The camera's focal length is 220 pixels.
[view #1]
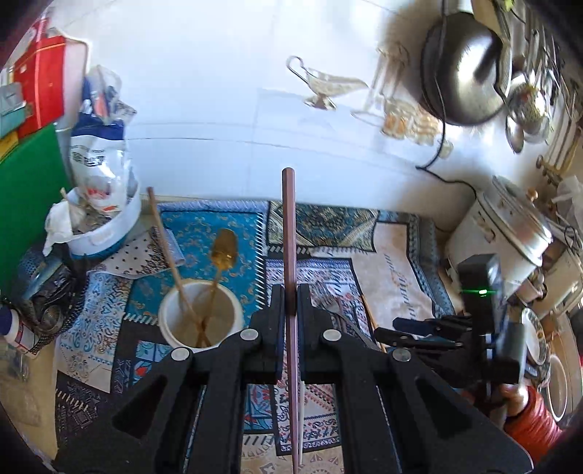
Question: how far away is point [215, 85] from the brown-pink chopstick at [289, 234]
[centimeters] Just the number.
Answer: 29.5

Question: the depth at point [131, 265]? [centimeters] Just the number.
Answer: 30.8

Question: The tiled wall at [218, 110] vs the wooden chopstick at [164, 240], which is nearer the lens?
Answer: wooden chopstick

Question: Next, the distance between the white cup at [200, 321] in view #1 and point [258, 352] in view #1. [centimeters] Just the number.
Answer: 20.0

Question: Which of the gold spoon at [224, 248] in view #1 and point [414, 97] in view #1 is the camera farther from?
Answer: point [414, 97] in view #1

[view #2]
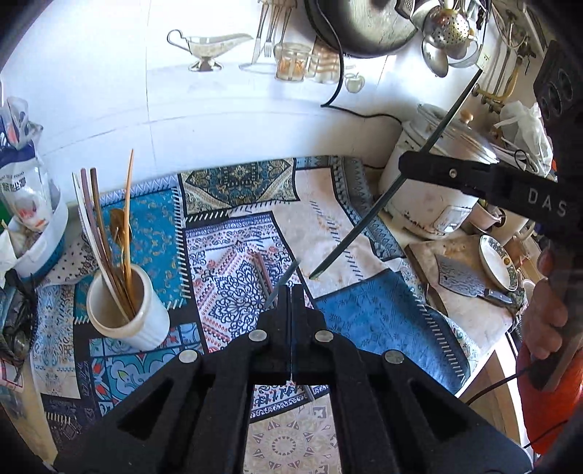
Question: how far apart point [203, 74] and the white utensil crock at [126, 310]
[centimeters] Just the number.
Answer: 35.8

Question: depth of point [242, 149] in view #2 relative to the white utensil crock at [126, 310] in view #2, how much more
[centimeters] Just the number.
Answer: 20.1

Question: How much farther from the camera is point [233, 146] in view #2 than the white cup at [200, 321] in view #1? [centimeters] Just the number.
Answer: 15.7

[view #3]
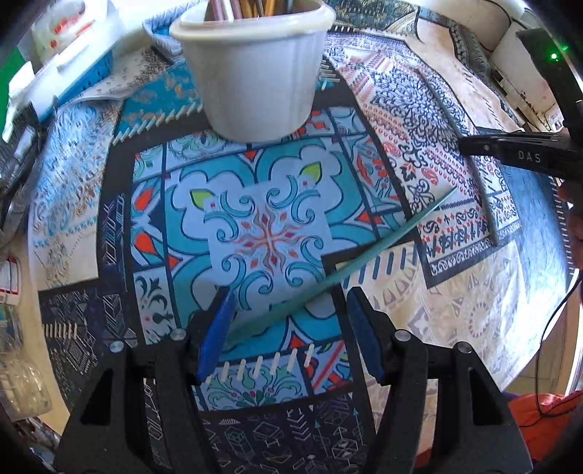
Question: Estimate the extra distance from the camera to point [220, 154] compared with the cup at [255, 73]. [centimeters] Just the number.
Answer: 5.9

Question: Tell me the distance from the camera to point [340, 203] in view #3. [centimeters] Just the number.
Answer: 14.1

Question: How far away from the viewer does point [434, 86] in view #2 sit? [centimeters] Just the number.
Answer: 40.6

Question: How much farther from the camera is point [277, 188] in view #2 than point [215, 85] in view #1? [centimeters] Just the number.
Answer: 20.9

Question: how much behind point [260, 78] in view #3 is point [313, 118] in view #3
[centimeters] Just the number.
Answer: 6.7

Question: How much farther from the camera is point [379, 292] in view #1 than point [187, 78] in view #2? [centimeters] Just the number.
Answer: 13.3

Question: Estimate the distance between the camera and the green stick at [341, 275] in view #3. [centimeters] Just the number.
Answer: 12.8

